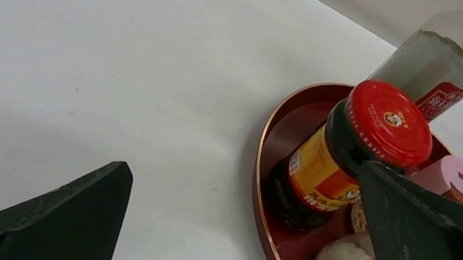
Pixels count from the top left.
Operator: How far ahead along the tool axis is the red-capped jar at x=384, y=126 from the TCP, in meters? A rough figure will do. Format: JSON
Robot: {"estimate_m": 0.08}
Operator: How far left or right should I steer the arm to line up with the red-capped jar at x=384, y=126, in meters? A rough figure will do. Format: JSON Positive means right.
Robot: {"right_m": 0.09}
